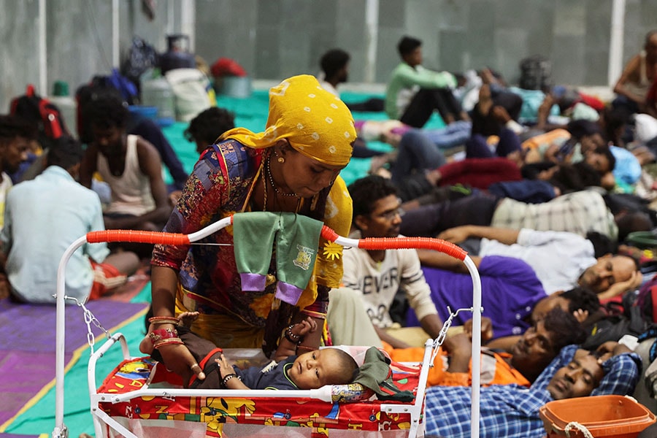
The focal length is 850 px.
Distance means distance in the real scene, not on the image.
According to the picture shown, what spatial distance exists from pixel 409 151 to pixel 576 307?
2844mm

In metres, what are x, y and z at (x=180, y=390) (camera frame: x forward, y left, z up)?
(2.08, 0.36, -0.42)

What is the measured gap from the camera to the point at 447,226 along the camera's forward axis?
5.32m

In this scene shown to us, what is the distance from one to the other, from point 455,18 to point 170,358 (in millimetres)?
12959

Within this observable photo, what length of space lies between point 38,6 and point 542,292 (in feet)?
18.8

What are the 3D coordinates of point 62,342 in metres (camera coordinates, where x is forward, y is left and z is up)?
(2.09, 0.66, -0.30)

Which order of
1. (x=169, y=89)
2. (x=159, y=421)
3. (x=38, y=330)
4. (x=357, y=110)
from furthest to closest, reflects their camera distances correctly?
1. (x=357, y=110)
2. (x=169, y=89)
3. (x=38, y=330)
4. (x=159, y=421)

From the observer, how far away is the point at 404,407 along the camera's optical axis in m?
2.07

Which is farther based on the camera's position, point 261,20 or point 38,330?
point 261,20

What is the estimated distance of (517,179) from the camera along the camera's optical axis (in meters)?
6.25

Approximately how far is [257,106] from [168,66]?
4.48 feet

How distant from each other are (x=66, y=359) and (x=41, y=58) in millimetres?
5018

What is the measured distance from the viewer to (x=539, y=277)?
474cm

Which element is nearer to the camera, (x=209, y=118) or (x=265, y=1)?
(x=209, y=118)

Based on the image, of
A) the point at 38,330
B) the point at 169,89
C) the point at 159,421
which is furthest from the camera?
the point at 169,89

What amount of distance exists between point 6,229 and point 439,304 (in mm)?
2324

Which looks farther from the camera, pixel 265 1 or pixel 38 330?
pixel 265 1

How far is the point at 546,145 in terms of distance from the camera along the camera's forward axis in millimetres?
7566

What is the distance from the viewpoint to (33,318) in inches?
170

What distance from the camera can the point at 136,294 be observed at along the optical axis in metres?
4.89

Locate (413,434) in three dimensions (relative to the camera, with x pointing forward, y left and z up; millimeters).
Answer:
(2078, -209, -529)

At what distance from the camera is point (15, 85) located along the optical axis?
289 inches

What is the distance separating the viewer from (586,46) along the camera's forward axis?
14266 mm
